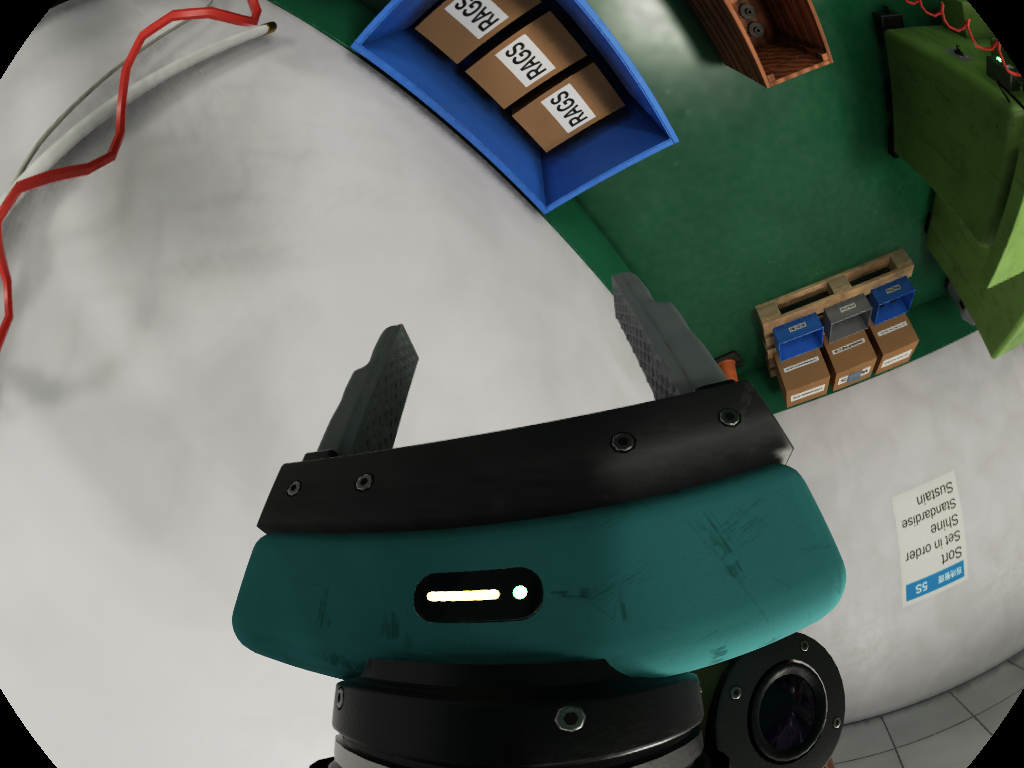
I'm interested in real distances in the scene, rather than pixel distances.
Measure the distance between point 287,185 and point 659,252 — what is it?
63.63 inches

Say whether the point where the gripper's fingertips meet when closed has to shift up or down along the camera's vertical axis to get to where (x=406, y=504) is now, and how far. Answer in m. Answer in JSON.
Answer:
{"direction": "down", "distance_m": 0.050}

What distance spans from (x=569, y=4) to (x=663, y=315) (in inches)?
38.03

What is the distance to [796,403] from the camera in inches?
78.90

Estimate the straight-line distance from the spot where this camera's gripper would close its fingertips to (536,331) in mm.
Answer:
586

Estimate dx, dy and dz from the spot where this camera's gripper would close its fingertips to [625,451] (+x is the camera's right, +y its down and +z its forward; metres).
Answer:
(0.021, 0.040, -0.092)

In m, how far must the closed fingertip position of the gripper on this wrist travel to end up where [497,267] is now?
0.577

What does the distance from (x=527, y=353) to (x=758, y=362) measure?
2.557 metres

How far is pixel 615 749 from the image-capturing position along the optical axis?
0.074 ft

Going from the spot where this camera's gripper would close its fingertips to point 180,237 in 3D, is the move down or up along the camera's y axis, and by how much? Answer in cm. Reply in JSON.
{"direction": "up", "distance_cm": 12.2}

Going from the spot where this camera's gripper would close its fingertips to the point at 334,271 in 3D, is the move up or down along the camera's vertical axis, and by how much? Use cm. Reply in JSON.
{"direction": "up", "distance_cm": 11.0}

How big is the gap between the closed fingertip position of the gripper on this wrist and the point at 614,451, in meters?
0.102

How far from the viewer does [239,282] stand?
0.287m

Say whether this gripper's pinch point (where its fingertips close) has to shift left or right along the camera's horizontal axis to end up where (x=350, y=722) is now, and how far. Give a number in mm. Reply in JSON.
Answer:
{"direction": "left", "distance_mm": 19}

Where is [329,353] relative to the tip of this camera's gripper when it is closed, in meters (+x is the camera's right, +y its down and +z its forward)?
(-0.199, -0.005, 0.208)

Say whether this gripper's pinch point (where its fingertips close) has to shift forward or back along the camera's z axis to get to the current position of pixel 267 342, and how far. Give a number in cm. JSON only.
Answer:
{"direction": "forward", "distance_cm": 15.2}

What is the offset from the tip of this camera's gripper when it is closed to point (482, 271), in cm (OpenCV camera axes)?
(-5.3, -18.0, 49.3)

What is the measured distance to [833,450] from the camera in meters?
1.813

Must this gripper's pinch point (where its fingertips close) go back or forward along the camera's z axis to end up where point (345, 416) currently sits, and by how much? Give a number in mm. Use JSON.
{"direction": "back", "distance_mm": 44}

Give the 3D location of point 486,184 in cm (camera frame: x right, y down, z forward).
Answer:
(-6.2, -48.4, 77.8)
